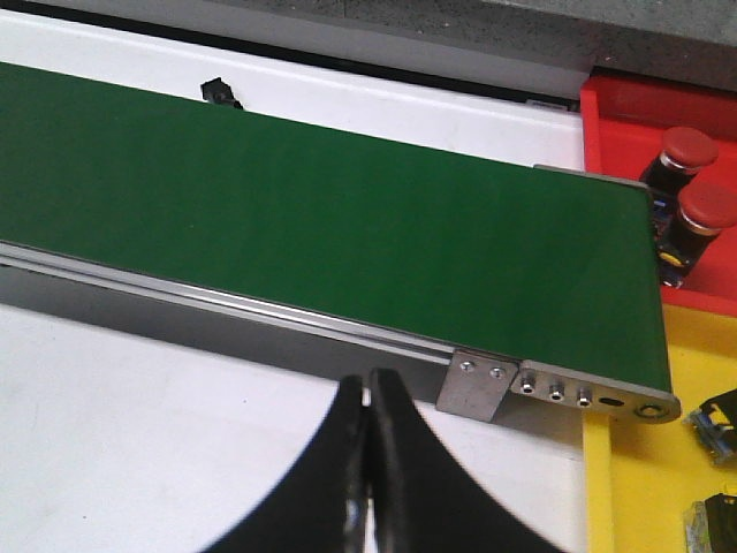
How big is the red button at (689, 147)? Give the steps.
Physical size: about 3.5 cm
Edges: (663, 147), (716, 147)
Size in pixels = 716 - 663 = 53 px
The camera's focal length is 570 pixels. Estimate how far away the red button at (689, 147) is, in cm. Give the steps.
Distance = focal length * physical size / size in pixels = 570 * 3.5 / 53 = 37.6 cm
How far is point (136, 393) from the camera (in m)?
0.340
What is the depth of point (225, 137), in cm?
38.0
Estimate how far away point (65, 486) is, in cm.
30.6
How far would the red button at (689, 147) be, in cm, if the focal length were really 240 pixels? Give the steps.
Distance = focal length * physical size / size in pixels = 240 * 3.5 / 53 = 15.8 cm
